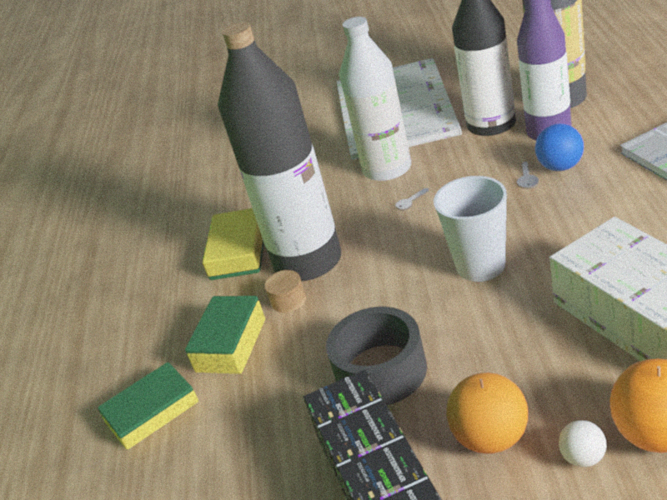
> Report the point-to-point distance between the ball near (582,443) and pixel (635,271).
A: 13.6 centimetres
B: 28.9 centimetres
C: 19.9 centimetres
C
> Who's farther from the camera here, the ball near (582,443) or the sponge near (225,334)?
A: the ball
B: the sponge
B
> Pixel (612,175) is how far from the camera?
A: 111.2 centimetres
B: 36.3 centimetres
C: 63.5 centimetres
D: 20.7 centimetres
A
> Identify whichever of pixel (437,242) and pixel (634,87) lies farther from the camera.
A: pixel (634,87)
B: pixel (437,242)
A
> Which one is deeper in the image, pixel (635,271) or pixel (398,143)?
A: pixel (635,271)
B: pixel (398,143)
B
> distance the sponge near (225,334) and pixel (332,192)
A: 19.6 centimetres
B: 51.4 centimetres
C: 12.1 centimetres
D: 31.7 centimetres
D
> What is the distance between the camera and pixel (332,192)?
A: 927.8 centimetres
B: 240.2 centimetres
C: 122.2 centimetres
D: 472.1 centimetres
C
